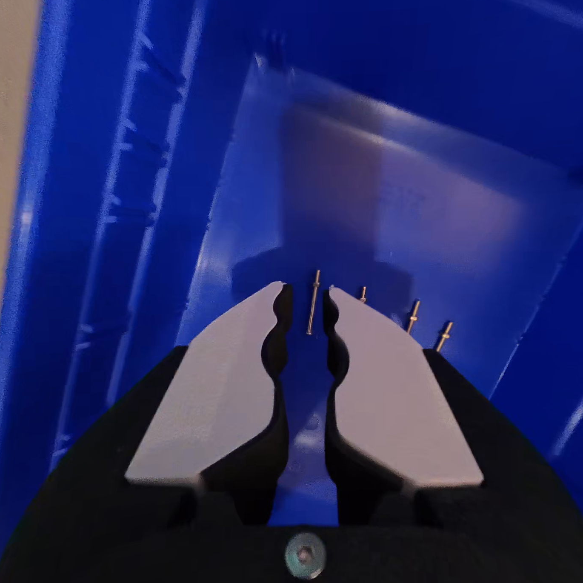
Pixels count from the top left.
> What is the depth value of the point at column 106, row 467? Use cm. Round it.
It's about 6cm away.
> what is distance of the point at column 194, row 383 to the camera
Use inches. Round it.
Somewhere near 3in.
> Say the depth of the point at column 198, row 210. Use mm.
Depth: 174mm.
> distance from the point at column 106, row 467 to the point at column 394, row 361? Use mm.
Close to 68mm.
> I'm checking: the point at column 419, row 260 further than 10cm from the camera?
yes
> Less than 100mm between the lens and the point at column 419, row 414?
yes
